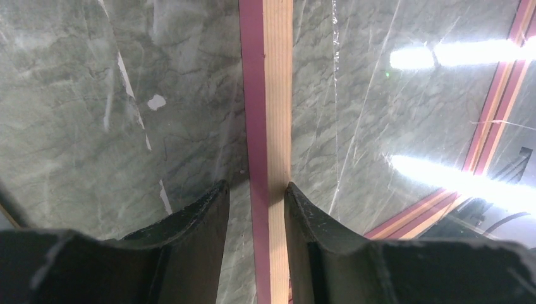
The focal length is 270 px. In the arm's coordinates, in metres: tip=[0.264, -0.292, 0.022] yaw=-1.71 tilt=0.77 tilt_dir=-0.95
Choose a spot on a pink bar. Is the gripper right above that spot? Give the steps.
Pink bar: pixel (255, 73)
Where the gripper would land: (256, 185)
Error right in the image ≈ -0.001 m
Error up in the image ≈ 0.059 m
Image right, in the arm's axes = (cos(yaw), sin(yaw)) = (cos(-1.71), sin(-1.71)) = (-0.139, -0.990)
Image up, in the arm's axes = (-sin(yaw), cos(yaw)) = (0.990, -0.139)
Move = error right × image right + error up × image up = -0.001 × (-0.139, -0.990) + 0.059 × (0.990, -0.139) = (0.059, -0.007) m
Target = tip + move = (0.264, -0.292) + (0.059, -0.007) = (0.323, -0.299) m
Length of the move = √(0.059² + (-0.007)²) = 0.059 m
Lined up (within 0.02 m)? 0.059 ≥ 0.02, so no
